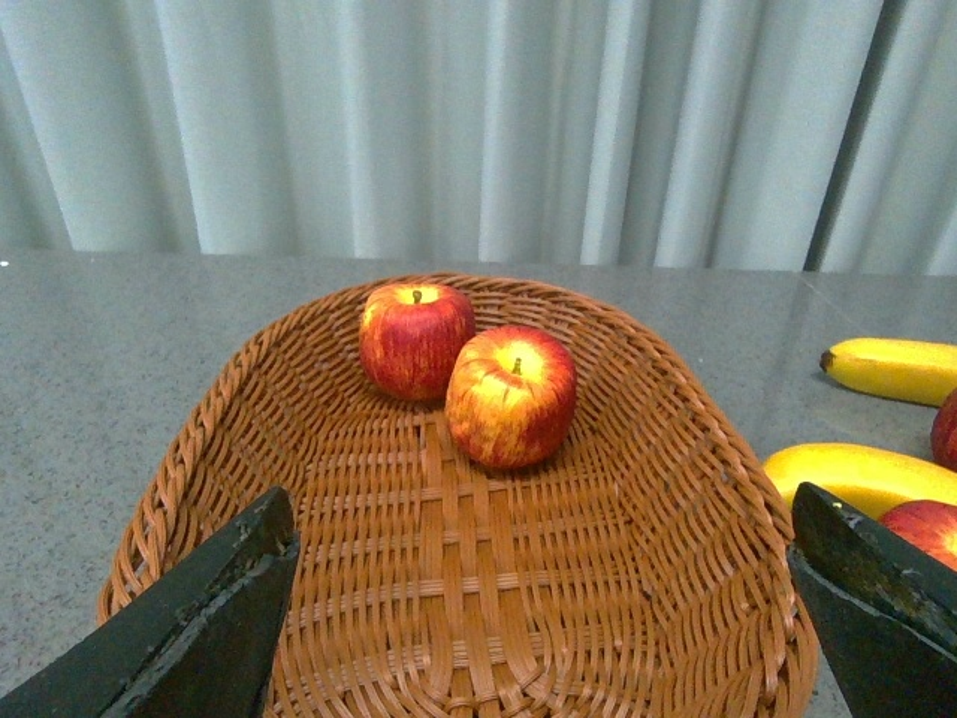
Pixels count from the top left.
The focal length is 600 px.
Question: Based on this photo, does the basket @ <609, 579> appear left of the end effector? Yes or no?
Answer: No

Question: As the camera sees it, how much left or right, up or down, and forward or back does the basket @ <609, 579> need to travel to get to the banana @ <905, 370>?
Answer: 231 mm to the right, then 90 mm up, then 140 mm forward

